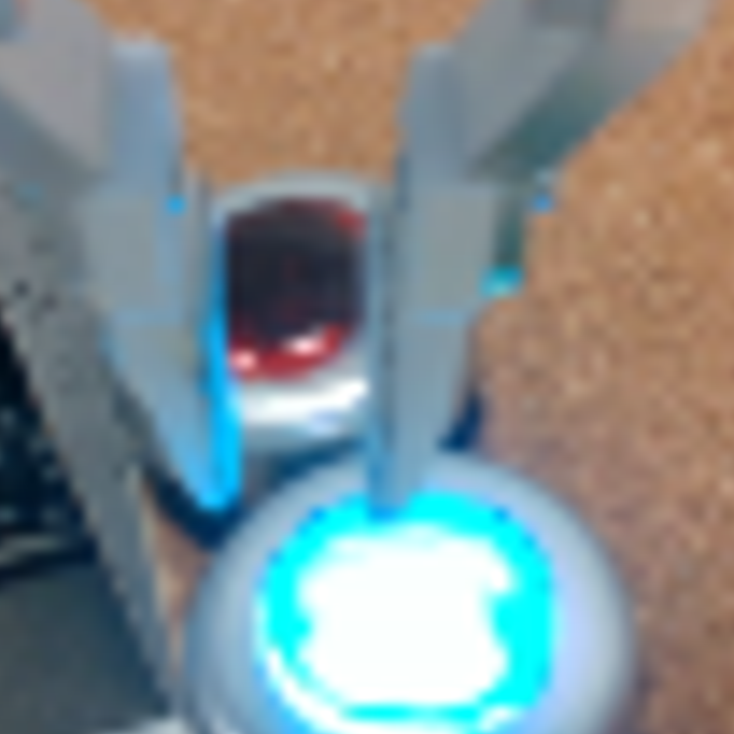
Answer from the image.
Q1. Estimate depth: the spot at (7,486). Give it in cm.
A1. 183.8 centimetres

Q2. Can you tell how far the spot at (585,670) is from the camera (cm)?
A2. 20.6 centimetres

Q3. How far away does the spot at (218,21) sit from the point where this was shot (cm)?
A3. 38.6 centimetres

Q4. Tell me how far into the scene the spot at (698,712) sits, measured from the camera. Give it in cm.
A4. 24.1 centimetres

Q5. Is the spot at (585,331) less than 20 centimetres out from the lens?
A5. No

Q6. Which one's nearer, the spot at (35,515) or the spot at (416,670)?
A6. The spot at (416,670)

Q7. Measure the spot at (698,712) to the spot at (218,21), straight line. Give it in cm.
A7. 22.5 centimetres

